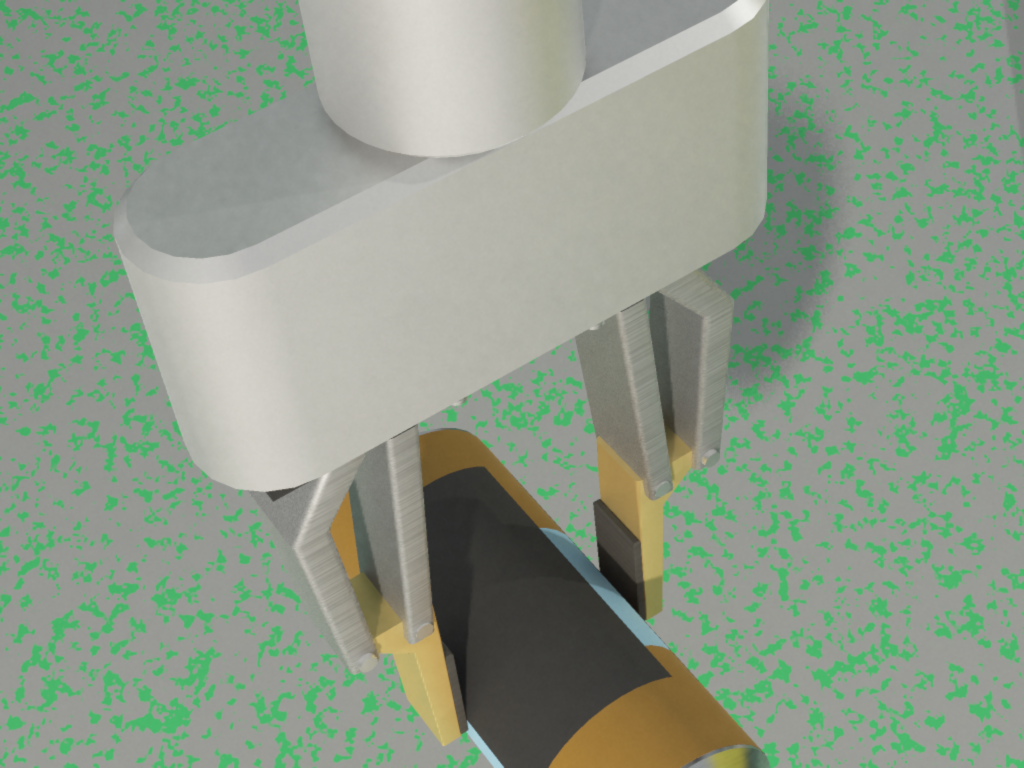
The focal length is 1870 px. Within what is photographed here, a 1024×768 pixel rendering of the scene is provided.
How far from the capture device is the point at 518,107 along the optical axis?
0.324 m

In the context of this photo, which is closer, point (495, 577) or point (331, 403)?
point (331, 403)

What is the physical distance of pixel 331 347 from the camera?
0.342 m

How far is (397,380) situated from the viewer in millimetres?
358

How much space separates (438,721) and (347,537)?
6.4 cm

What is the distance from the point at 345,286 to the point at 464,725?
16.9cm

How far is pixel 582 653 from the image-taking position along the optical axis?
0.451 meters

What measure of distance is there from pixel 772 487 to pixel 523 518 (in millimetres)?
187

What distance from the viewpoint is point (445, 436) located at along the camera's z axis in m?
0.507

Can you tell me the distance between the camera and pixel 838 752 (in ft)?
1.997

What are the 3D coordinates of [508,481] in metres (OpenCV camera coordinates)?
(-0.001, 0.026, 0.501)

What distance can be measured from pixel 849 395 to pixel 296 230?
1.246ft

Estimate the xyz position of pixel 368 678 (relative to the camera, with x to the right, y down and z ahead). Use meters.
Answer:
(-0.048, 0.098, 0.619)

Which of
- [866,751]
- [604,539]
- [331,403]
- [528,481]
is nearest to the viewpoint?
[331,403]

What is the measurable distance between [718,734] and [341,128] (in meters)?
0.182

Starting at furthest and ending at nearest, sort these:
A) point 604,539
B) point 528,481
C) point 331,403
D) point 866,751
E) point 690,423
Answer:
point 528,481 → point 866,751 → point 604,539 → point 690,423 → point 331,403

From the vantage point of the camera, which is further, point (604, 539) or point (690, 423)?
point (604, 539)

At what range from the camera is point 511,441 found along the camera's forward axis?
65.8cm

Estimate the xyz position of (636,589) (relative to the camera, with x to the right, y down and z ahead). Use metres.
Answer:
(0.032, 0.052, 0.476)

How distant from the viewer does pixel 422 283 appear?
346mm

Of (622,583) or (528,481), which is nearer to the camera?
(622,583)

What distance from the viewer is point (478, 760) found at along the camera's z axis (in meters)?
0.607

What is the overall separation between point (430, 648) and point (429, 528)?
5.1cm
